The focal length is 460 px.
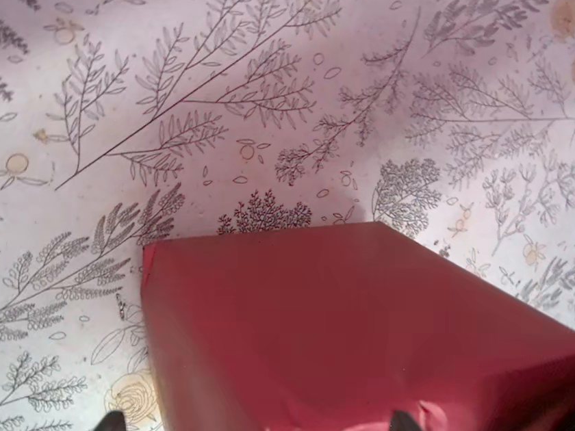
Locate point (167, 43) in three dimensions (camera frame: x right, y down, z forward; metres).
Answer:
(-0.058, -0.077, 0.210)

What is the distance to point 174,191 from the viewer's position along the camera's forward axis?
226 mm

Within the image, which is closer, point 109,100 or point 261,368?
point 261,368

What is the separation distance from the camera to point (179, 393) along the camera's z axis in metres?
0.170

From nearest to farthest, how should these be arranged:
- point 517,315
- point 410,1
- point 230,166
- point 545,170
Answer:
point 517,315 < point 230,166 < point 410,1 < point 545,170

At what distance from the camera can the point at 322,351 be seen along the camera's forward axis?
14.7cm

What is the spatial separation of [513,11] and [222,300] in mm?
269

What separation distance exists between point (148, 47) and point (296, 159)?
0.312 feet

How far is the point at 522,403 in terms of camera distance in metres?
0.150

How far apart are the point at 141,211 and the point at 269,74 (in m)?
0.093

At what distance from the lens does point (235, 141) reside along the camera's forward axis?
0.236m

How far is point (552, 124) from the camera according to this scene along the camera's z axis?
0.343 meters

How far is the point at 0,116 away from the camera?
0.185 metres

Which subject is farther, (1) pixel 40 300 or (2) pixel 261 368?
(1) pixel 40 300

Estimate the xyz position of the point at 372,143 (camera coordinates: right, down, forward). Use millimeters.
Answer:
(49, -41, 275)

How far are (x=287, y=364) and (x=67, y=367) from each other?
5.31 inches

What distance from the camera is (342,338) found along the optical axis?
6.06 inches

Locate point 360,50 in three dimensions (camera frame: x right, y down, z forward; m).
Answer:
(0.040, -0.088, 0.258)

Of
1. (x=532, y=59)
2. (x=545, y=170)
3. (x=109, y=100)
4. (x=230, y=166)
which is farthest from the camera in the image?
(x=545, y=170)

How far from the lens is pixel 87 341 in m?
0.222

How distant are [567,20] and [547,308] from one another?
203 mm

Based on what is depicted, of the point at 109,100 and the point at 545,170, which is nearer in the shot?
the point at 109,100

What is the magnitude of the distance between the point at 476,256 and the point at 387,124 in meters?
0.119
